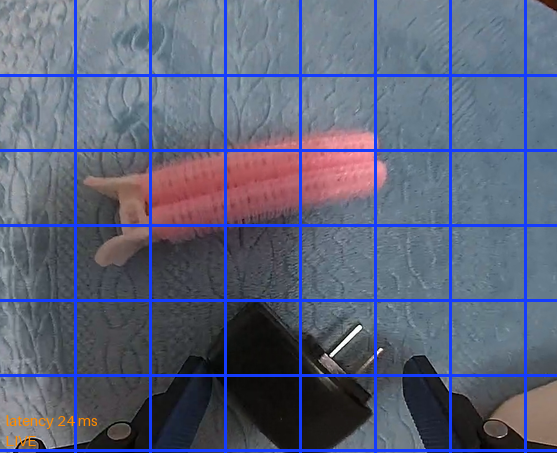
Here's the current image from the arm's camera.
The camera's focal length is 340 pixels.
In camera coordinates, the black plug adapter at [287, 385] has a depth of 103 mm.
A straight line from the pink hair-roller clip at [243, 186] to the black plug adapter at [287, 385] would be 67 mm long.
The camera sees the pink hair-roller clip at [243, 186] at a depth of 111 mm.
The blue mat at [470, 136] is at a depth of 142 mm.
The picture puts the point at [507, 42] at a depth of 153 mm.
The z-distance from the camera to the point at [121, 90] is 131 mm.
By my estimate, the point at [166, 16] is 136 mm from the camera.
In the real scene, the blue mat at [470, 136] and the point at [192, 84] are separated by 128 mm, point to point.
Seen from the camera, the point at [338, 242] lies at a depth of 131 mm.
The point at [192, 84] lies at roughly 133 mm from the camera.
